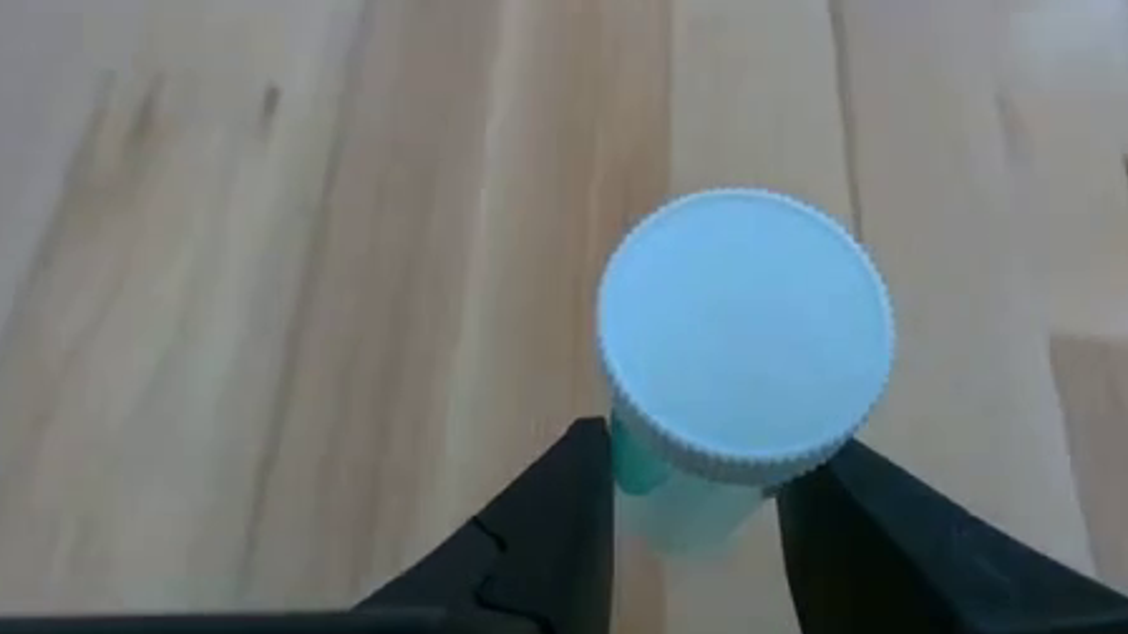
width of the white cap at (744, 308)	26 mm.
